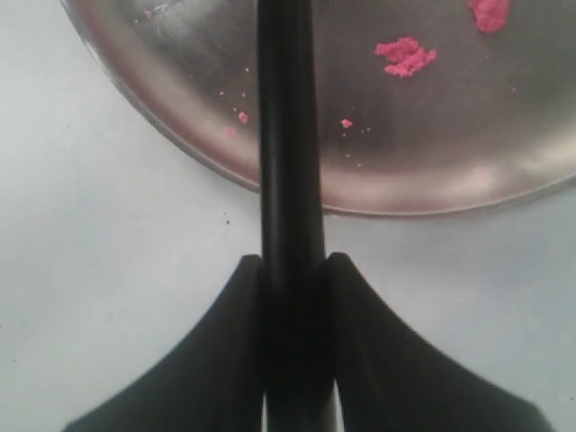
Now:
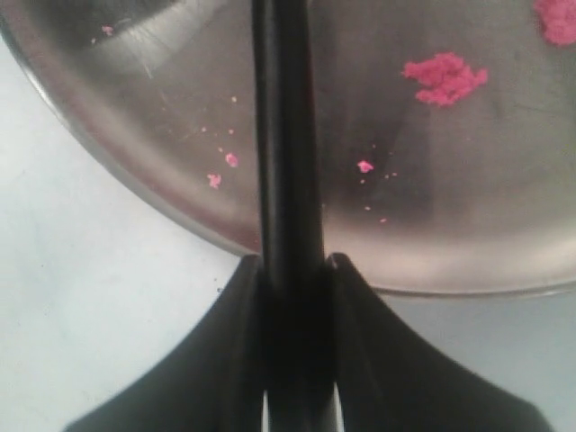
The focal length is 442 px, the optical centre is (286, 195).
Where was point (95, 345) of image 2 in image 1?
[124, 277]
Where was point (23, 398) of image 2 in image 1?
[58, 324]
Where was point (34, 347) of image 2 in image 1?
[70, 280]
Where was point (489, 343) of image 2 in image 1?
[435, 269]
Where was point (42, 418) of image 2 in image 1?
[74, 340]
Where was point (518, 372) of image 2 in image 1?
[457, 291]
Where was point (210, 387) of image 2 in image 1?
on the gripper
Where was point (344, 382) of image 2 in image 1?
on the gripper
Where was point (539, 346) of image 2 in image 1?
[472, 271]
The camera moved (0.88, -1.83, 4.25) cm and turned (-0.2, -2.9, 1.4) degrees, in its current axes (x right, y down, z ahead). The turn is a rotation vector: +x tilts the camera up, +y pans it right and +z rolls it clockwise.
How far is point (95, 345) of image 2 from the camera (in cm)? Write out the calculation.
Same point in image 1: (124, 277)
Lens distortion: small
Corrected for the turn = (124, 277) rotated by (0.2, 2.9, -1.4) degrees = (151, 278)
Disparity in y = 278 − 345 = -67 px
Pixels from centre = 278 − 195 = 83 px
Depth = (focal length × move down − pixels from centre × move ahead) ÷ disparity = (442 × (-1.83) − 83 × 4.25) ÷ (-67) = (-808.86 − 352.75) ÷ (-67) = -1161.61 ÷ (-67) = 17.3 cm
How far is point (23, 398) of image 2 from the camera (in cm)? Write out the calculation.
Same point in image 1: (58, 324)
Lens distortion: small
Corrected for the turn = (58, 324) rotated by (0.2, 2.9, -1.4) degrees = (89, 324)
Disparity in y = 324 − 398 = -74 px
Pixels from centre = 324 − 195 = 129 px
Depth = (focal length × move down − pixels from centre × move ahead) ÷ disparity = (442 × (-1.83) − 129 × 4.25) ÷ (-74) = (-808.86 − 548.25) ÷ (-74) = -1357.11 ÷ (-74) = 18.3 cm
